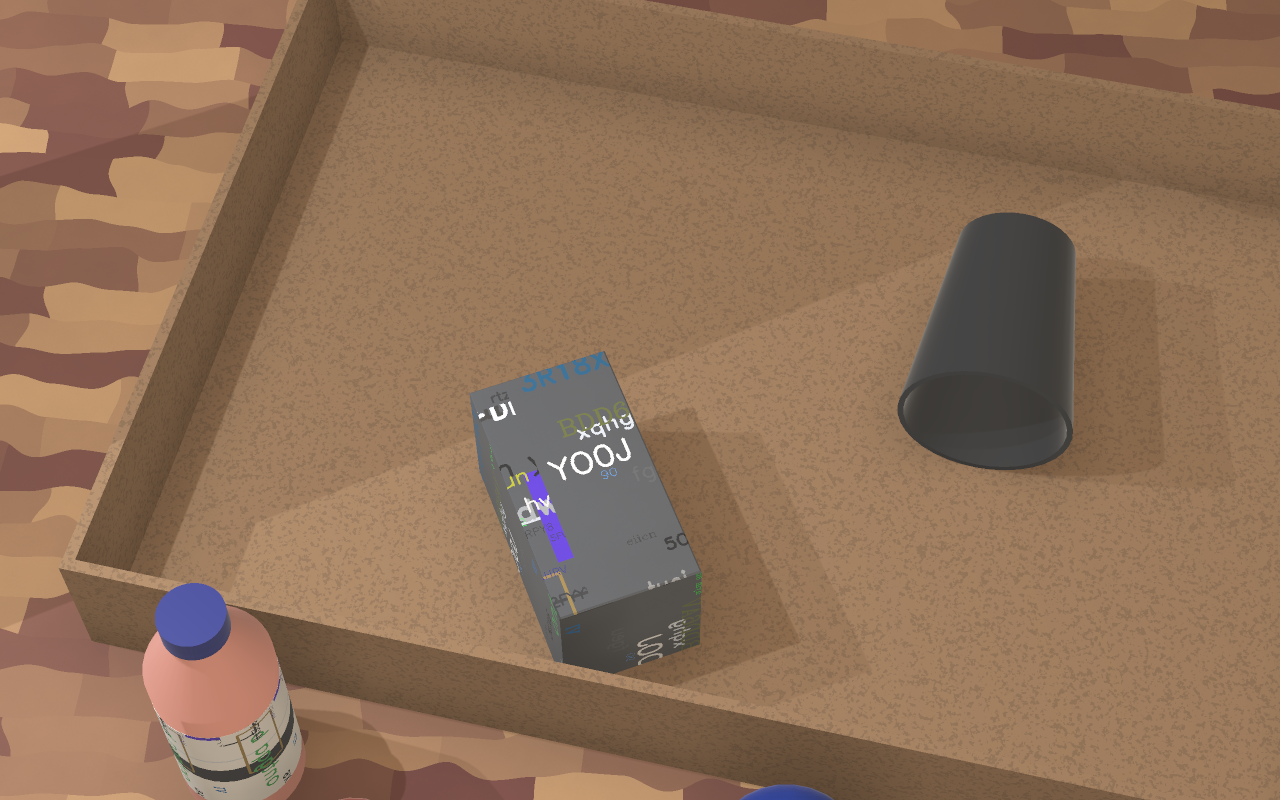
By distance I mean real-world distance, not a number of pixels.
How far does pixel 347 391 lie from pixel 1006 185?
1.239 ft

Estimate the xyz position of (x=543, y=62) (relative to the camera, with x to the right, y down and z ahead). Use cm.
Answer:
(-5.4, -19.0, 132.1)

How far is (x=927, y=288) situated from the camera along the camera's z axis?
125.1 cm

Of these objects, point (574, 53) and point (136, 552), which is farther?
point (574, 53)

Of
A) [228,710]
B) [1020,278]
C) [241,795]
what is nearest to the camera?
[228,710]

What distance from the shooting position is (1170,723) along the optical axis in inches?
43.86

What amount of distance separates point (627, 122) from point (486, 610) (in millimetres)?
314

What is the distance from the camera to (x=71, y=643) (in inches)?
45.08

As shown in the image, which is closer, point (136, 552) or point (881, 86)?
point (136, 552)

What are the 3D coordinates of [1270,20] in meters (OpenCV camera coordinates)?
(0.364, -0.219, 1.354)

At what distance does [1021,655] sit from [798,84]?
34.7 cm

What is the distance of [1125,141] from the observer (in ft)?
4.139

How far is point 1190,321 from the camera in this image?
123.8 centimetres

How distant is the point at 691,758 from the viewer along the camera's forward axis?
3.589ft

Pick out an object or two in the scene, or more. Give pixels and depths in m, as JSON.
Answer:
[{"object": "cup", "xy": [1000, 335], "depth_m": 1.133}, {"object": "bottle", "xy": [222, 699], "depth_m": 1.002}]

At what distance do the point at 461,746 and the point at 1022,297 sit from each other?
349 millimetres

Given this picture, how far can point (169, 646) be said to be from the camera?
0.981 meters

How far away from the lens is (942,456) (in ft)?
3.903
